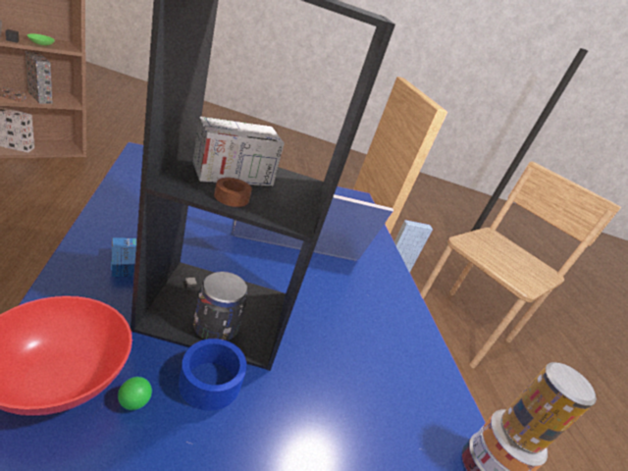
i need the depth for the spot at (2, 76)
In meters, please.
2.106 m
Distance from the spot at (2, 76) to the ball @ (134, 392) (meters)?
2.347 m
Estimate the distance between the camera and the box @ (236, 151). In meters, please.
0.575 m
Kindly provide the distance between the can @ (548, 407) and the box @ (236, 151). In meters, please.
0.547 m
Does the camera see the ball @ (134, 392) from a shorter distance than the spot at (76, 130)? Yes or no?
yes
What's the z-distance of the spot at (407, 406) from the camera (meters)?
0.705 m
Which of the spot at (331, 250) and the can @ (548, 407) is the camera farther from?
the spot at (331, 250)
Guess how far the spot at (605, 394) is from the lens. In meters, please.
1.989 m
